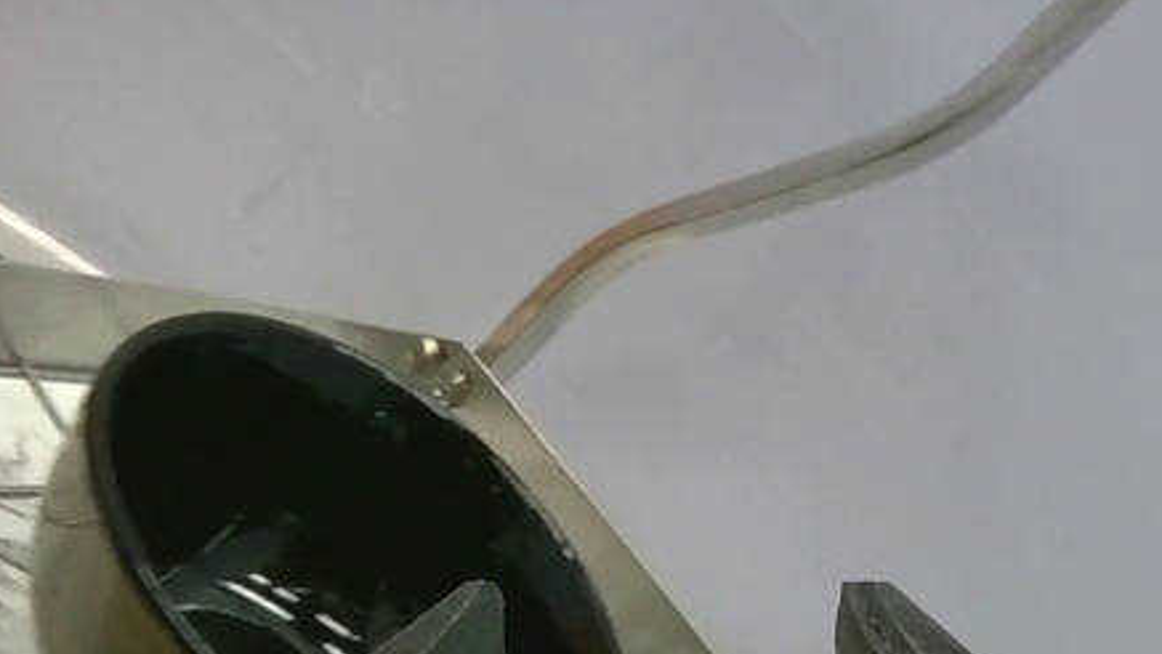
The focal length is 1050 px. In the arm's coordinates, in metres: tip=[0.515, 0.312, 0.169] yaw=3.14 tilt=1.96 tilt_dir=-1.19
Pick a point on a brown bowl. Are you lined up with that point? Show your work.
Brown bowl: at (264, 503)
Where the gripper would land if lowered straight down: below the image
Error right in the image ≈ -0.055 m
Error up in the image ≈ 0.062 m
Image right, in the arm's axes = (cos(yaw), sin(yaw)) = (cos(3.14), sin(3.14)) = (-1.000, 0.002)
Image up, in the arm's axes = (-sin(yaw), cos(yaw)) = (-0.002, -1.000)
Move = error right · image right + error up · image up = -0.055 · (-1.000, 0.002) + 0.062 · (-0.002, -1.000) = (0.055, -0.062) m
Goal = tip + move = (0.515, 0.312) + (0.055, -0.062) = (0.570, 0.250) m
Length of the move = √(0.055² + (-0.062)²) = 0.083 m
Lined up (within 0.02 m)? 0.083 ≥ 0.02, so no
